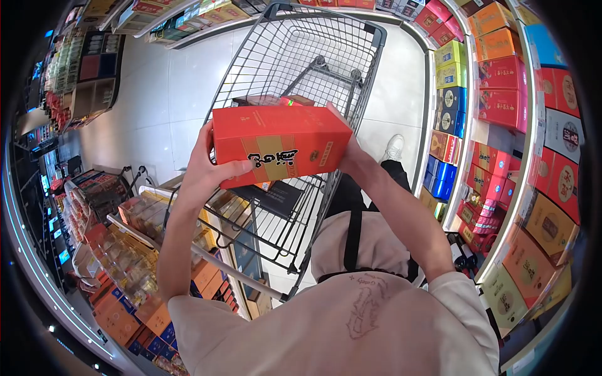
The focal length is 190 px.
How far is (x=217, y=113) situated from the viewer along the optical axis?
0.879 ft

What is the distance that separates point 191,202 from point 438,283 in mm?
406

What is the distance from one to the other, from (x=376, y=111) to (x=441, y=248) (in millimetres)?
1217

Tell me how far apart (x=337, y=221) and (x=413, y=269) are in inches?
10.01

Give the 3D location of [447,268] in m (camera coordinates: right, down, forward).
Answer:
(0.258, 0.139, 0.237)

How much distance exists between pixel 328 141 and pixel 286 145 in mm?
76

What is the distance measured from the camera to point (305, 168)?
0.338 m

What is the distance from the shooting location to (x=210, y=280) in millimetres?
1057

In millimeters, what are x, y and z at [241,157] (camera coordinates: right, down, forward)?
(-80, -43, 259)

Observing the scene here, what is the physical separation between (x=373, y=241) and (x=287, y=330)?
11.17 inches

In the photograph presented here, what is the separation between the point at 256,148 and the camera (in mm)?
259

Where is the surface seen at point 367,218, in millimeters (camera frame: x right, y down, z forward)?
(191, 82, 509)

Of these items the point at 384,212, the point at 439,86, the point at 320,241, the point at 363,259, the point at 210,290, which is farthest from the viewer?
the point at 210,290

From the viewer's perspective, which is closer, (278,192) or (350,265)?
(350,265)

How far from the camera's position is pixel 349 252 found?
42.3 cm

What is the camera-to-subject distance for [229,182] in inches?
11.24

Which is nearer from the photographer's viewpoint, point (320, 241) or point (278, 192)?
point (320, 241)

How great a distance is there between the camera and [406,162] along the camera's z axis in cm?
121.9

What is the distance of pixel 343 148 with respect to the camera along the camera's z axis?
1.122ft

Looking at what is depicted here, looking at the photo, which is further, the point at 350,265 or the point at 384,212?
the point at 350,265

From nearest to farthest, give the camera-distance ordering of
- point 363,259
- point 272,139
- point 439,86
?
point 272,139 < point 363,259 < point 439,86

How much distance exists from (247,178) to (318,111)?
18.4cm

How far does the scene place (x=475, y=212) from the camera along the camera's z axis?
55.1 centimetres
